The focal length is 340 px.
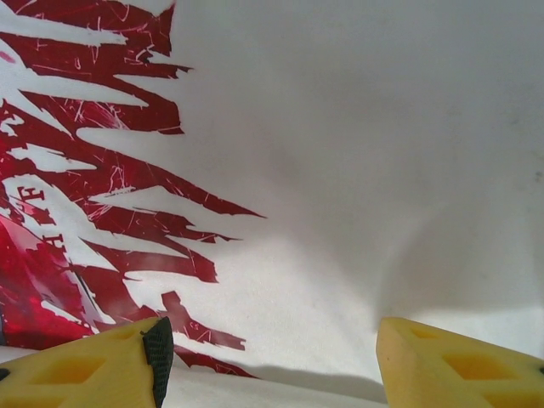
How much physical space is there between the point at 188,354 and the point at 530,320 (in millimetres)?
116

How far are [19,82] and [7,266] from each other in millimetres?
75

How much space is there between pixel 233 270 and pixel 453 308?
70mm

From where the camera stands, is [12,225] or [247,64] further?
[12,225]

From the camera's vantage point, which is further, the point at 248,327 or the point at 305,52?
the point at 248,327

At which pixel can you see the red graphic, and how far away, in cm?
[94, 170], 11.1 cm

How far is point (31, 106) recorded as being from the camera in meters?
0.11

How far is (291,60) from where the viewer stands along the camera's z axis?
8.7cm

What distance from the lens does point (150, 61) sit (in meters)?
0.10

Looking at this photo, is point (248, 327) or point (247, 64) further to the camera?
point (248, 327)

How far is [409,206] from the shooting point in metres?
0.09

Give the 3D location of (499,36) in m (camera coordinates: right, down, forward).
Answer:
(0.053, -0.040, 0.077)

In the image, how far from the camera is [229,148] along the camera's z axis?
99 mm

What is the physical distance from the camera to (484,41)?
0.254 feet

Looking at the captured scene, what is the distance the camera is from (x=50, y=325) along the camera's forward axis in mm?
141

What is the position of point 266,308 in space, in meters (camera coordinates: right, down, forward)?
(-0.002, 0.035, 0.115)

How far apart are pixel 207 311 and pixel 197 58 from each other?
84 mm

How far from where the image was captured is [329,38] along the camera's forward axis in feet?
0.28
